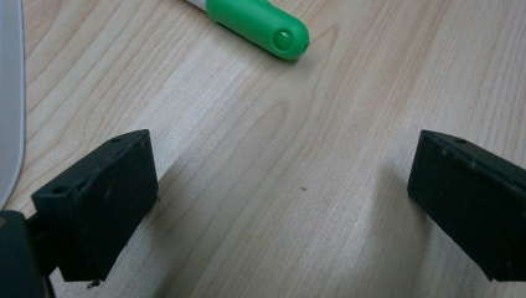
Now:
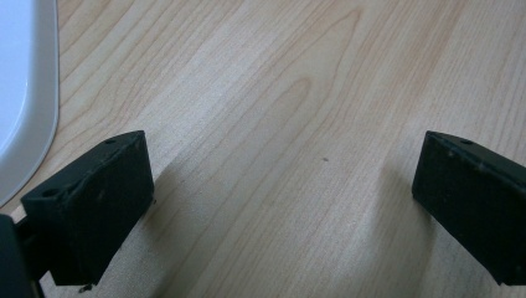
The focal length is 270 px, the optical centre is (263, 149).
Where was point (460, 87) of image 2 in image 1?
[441, 105]
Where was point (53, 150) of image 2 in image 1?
[18, 190]
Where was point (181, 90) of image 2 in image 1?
[154, 119]
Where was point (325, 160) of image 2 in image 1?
[304, 189]
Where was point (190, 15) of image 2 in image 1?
[163, 39]
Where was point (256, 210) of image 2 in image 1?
[232, 246]
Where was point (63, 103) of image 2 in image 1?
[29, 138]
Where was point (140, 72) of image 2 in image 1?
[111, 101]
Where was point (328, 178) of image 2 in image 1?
[306, 208]
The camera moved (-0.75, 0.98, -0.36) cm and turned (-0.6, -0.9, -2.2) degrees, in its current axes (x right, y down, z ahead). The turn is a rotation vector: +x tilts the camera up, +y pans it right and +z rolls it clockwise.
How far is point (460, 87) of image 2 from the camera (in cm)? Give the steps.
Same point in image 1: (441, 105)
Lens distortion: small
Without the rotation = (441, 105) rotated by (0.6, 0.9, 2.2) degrees = (449, 109)
Shift in y = 109 - 87 = 22 px
Pixels from centre = 109 - 149 = -40 px
Depth = (focal length * move down - pixels from centre * move ahead) / shift = (270 * 0.98 - (-40) * (-0.36)) / 22 = (264.6 - 14.4) / 22 = 250.2 / 22 = 11.4 cm
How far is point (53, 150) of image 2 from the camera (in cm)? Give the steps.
Same point in image 1: (18, 190)
Lens distortion: small
Without the rotation = (18, 190) rotated by (0.6, 0.9, 2.2) degrees = (25, 177)
Shift in x = 25 - 53 = -28 px
Pixels from centre = 25 - 263 = -238 px
Depth = (focal length * move right - pixels from centre * move ahead) / shift = (270 * (-0.75) - (-238) * (-0.36)) / (-28) = (-202.5 - 85.68) / (-28) = -288.18 / (-28) = 10.3 cm
